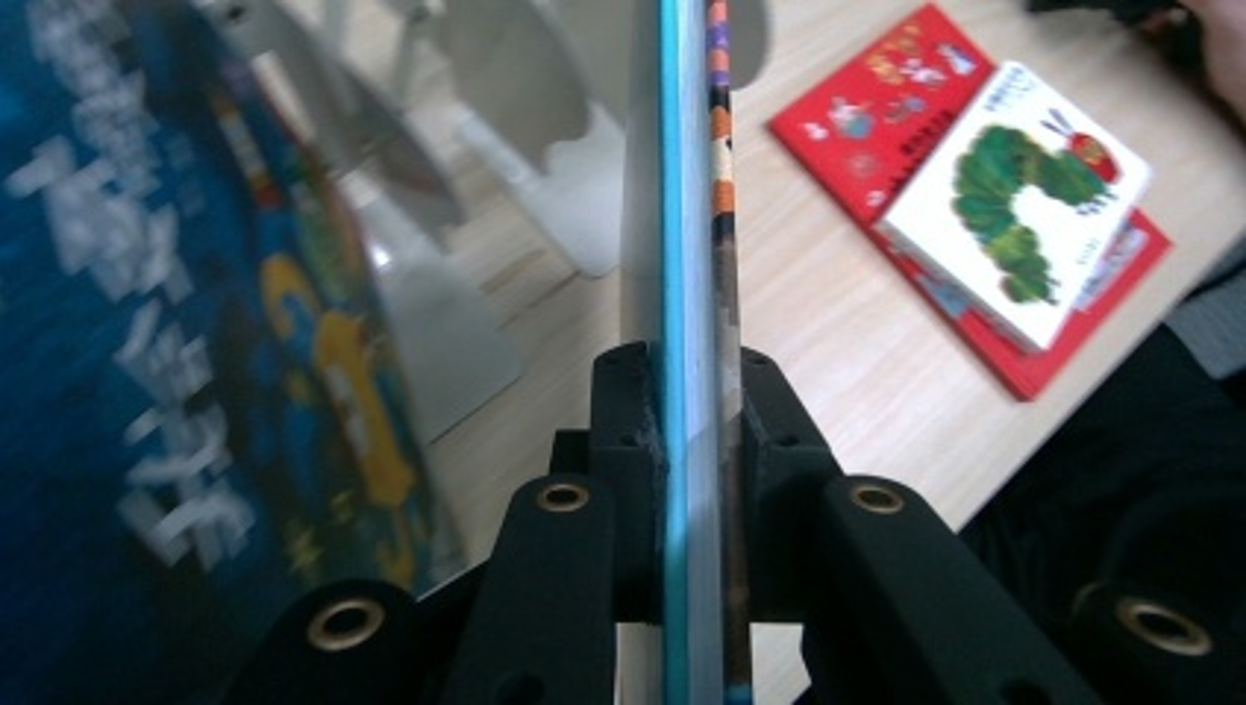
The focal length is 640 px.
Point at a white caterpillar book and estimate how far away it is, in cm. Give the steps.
Pixel: (1006, 215)
Edges: (940, 142), (1095, 263)
Size in pixels = sqrt((1095 - 940)^2 + (263 - 142)^2) = 197 px
True size ≈ 12.8 cm
Distance from the camera = focal length * true size / size in pixels = 640 * 12.8 / 197 = 41.6 cm
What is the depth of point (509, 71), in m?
0.32
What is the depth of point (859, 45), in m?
0.46
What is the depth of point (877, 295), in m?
0.41
